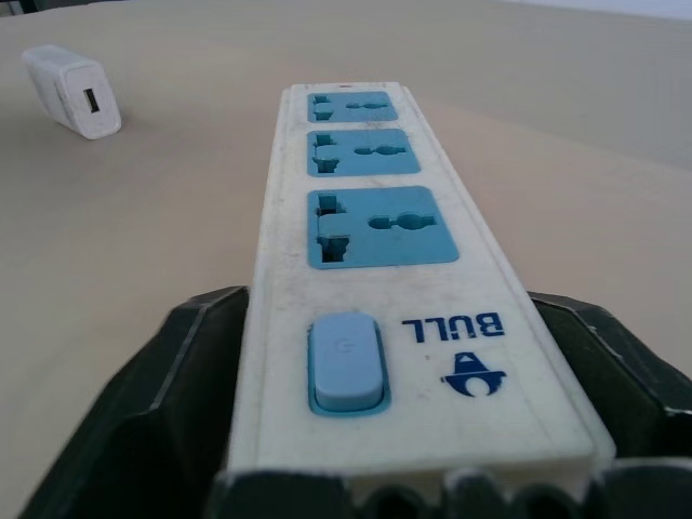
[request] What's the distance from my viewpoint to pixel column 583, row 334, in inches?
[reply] Its depth is about 2.8 inches.
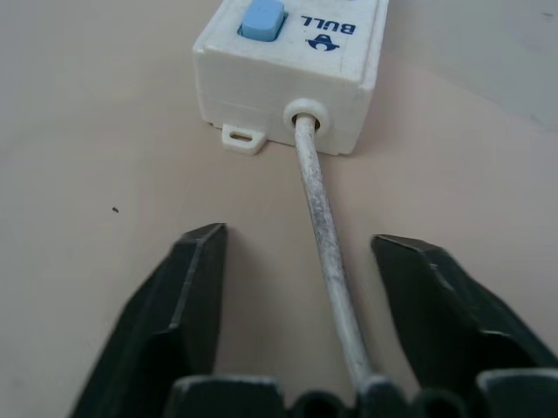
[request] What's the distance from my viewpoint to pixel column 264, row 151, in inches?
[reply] Its depth is about 5.2 inches.
